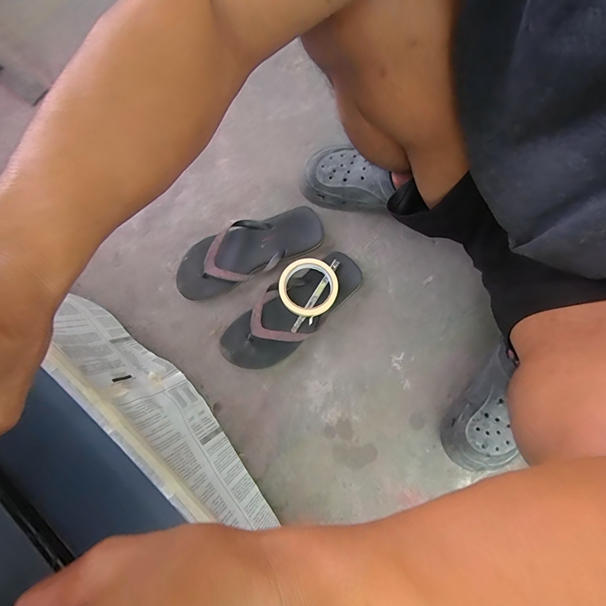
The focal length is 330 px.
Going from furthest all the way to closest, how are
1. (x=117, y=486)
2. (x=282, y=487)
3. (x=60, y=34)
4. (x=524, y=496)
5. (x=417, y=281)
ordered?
1. (x=60, y=34)
2. (x=417, y=281)
3. (x=282, y=487)
4. (x=117, y=486)
5. (x=524, y=496)

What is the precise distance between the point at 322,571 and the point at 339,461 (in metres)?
0.426

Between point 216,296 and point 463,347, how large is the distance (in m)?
0.441

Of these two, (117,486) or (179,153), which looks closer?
(179,153)

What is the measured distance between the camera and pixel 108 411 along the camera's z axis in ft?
1.166

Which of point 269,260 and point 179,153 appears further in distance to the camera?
point 269,260

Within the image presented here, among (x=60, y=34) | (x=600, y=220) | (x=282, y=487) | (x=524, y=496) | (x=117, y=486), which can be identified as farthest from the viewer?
(x=60, y=34)

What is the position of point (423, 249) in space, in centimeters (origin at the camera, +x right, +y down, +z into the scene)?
(22.3, -9.9, 61.1)

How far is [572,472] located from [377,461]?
42.2 centimetres

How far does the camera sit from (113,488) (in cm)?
32.4

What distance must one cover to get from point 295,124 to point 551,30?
1.810 feet

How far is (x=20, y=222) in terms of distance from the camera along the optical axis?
176mm

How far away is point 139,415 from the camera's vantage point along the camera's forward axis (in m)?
0.407

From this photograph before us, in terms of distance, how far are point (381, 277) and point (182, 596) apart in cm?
53.5

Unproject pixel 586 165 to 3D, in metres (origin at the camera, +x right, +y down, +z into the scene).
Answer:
(0.188, -0.091, 0.218)

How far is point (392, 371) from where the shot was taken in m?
0.564

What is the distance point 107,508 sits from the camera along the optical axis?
0.317 metres

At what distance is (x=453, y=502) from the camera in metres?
0.159

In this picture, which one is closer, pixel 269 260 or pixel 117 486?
pixel 117 486

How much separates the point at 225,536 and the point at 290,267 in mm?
439

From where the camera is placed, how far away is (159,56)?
7.84 inches

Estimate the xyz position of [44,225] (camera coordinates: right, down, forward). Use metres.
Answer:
(-0.141, -0.042, 0.179)

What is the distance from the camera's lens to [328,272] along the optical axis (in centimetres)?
55.9
